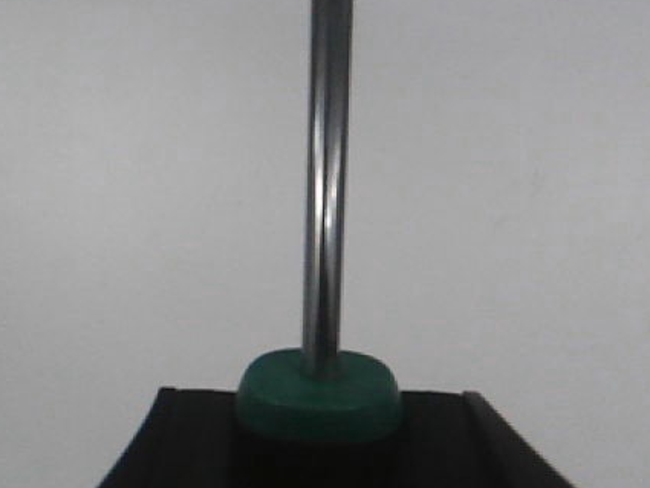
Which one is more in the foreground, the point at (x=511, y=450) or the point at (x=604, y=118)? Pretty sure it's the point at (x=511, y=450).
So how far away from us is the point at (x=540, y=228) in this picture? It's 0.353 metres away.
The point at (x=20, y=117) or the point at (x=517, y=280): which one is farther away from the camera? My answer is the point at (x=20, y=117).
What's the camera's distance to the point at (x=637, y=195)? About 0.355 metres.
